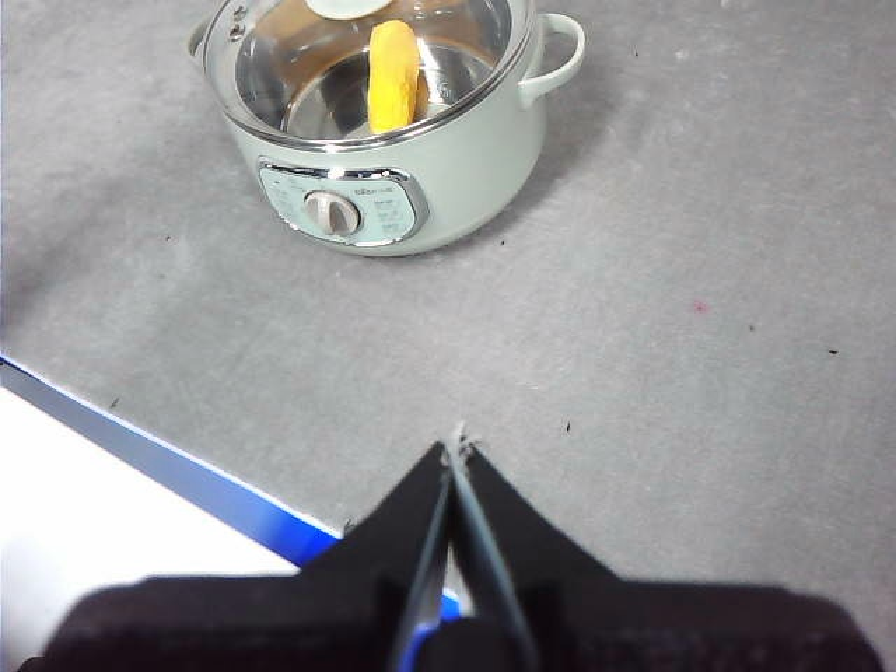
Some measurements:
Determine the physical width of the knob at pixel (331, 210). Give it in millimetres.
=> The estimated width of the knob at pixel (331, 210) is 39 millimeters.
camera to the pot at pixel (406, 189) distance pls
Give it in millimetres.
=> The distance between the lens and the pot at pixel (406, 189) is 426 millimeters.
